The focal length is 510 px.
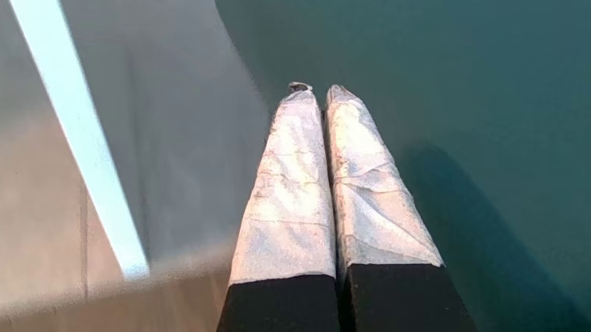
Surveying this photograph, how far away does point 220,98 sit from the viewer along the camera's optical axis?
1083mm

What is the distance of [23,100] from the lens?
104.8 centimetres

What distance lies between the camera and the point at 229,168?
95.8 cm

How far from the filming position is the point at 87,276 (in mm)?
791

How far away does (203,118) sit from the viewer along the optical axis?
1041mm

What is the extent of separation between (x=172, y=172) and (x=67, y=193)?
190mm

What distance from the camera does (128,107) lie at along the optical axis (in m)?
1.049

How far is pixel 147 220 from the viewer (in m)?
0.872

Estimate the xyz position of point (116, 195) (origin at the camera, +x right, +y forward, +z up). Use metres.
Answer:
(-0.235, 0.653, -0.038)

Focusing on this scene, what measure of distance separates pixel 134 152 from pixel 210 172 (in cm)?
15.8

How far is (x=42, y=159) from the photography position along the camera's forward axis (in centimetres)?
94.6

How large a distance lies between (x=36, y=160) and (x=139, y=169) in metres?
0.204

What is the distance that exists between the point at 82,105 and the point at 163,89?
0.573 metres

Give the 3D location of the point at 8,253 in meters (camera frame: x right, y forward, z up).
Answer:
(-0.470, 0.808, -0.143)

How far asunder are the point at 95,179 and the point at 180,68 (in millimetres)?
581

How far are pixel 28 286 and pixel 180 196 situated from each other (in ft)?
0.925

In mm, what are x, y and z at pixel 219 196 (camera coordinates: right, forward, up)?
(-137, 913, -53)

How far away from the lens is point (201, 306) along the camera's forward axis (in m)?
0.775
